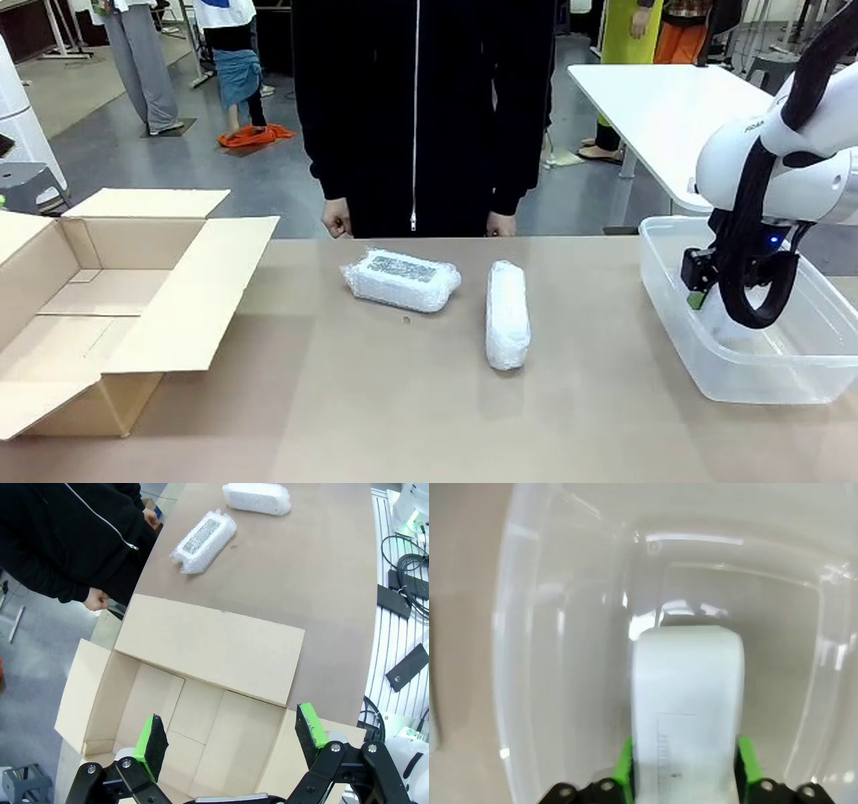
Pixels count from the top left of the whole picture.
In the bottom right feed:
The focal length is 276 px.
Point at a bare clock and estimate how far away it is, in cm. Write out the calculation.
Pixel: (685, 711)
Edge pixels: (632, 735), (736, 735)
Apparent span = 736 - 632 = 104 px
True span ≈ 4.9 cm
Distance from the camera = focal length × true span / apparent span = 276 × 4.9 / 104 = 13.0 cm
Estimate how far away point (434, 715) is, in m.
0.230
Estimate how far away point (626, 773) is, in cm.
11.1
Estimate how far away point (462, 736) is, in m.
0.232
